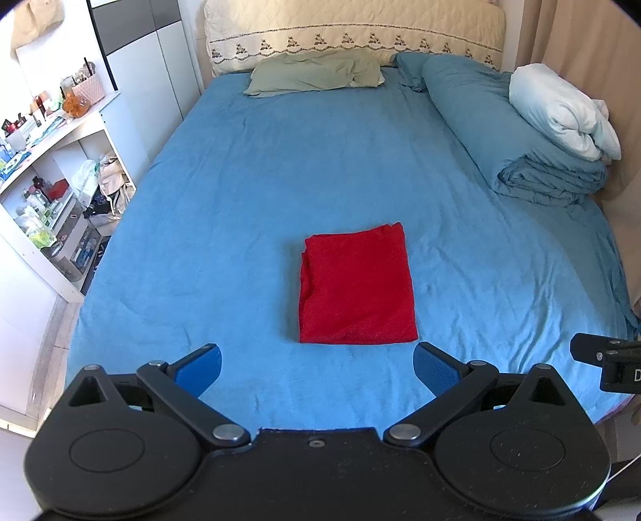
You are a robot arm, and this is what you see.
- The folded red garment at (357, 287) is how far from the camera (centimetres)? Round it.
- Approx. 60 centimeters.
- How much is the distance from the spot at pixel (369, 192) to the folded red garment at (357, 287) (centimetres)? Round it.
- Approx. 30 centimeters.
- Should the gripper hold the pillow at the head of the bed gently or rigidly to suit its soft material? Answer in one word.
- Gently
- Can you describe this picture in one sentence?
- A black gripper with blue-tipped fingers is held over a bed with a blue sheet, where a folded red cloth lies in the middle, with bedding at the far end and a cluttered white shelf to the left.
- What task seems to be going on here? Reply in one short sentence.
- A gripper seems to be folding or handling a red cloth on a bed.
